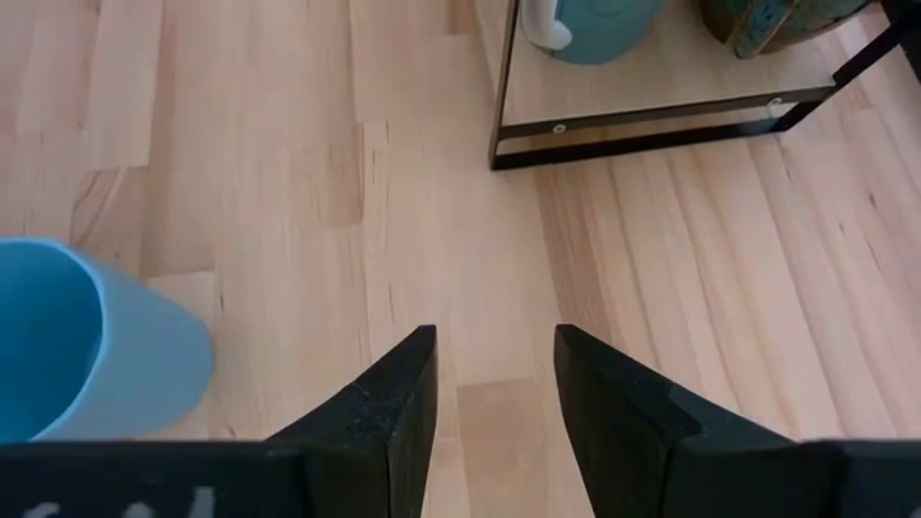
(1) Gripper-to-blue mug at column 79, row 346 alignment offset, please. Answer in centimetres. A rough figure will do. Say it as you would aloud.
Solution: left: twenty-two centimetres, then down: eight centimetres
(2) After going 29 centimetres forward, am I still short of the blue mug at column 79, row 346? Yes or no?
Solution: no
